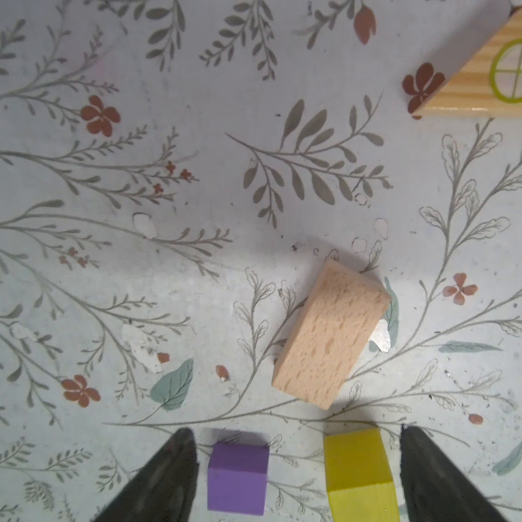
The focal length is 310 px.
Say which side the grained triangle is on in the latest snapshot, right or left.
right

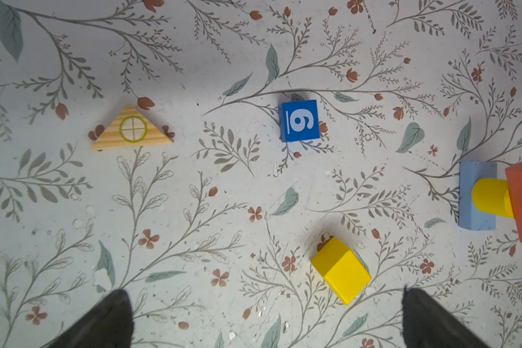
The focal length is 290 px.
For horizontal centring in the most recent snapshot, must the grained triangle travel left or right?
right

